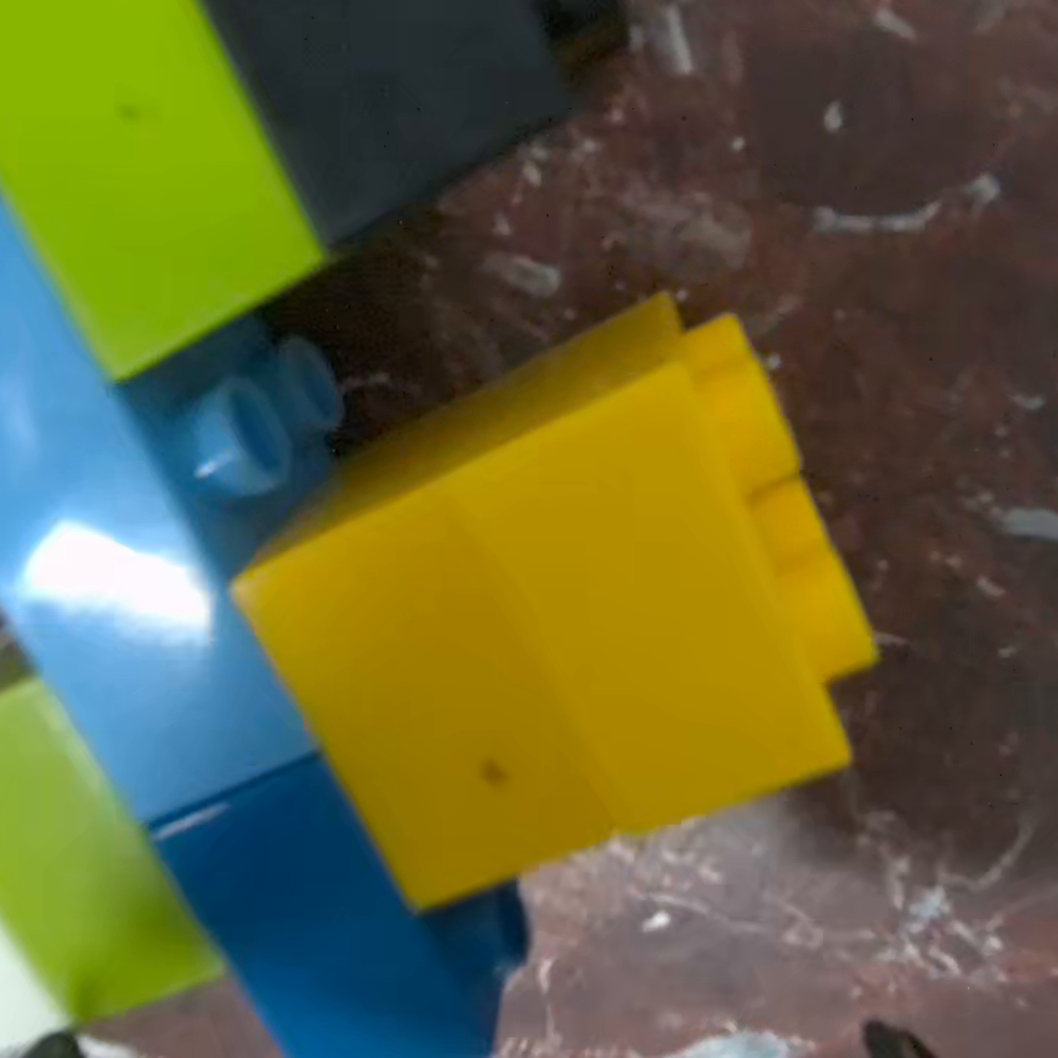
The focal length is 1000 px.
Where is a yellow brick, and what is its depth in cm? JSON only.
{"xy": [556, 618], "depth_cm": 7.8}
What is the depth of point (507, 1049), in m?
0.131
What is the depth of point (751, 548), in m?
0.074
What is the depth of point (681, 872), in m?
0.118
